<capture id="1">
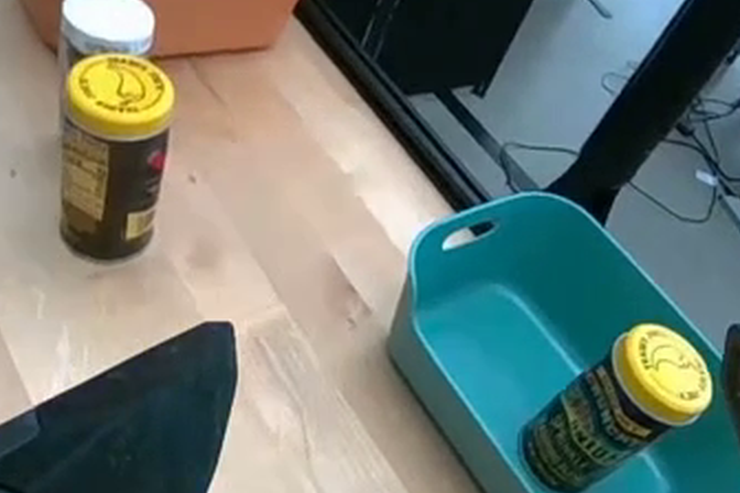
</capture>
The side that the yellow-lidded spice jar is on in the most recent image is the right.
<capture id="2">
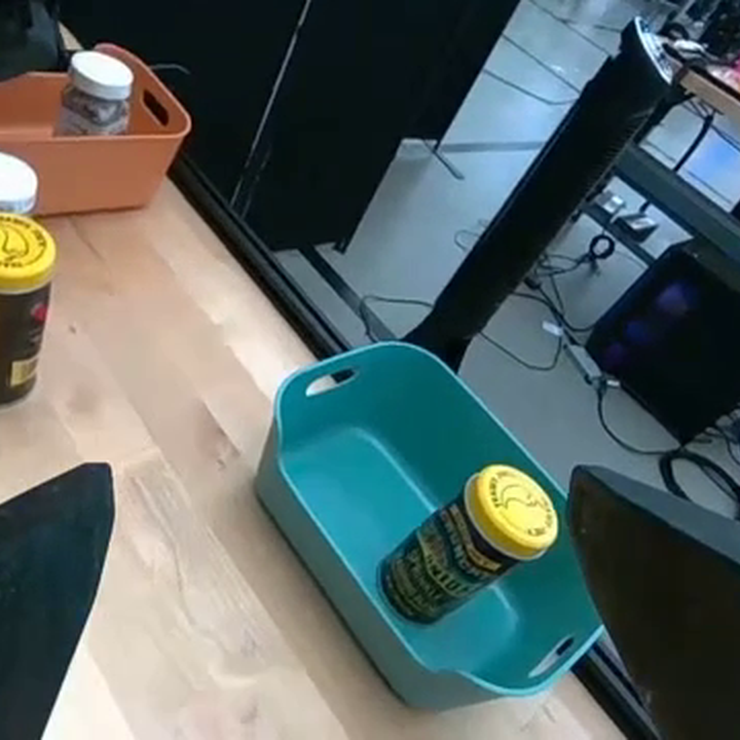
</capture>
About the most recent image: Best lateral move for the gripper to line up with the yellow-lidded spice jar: right.
